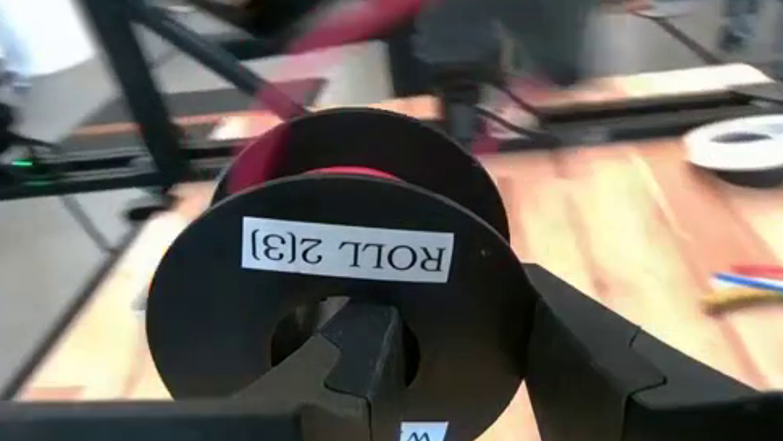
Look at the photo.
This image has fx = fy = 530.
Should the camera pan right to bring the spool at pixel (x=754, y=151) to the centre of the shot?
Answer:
yes
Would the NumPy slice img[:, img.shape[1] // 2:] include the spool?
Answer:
yes
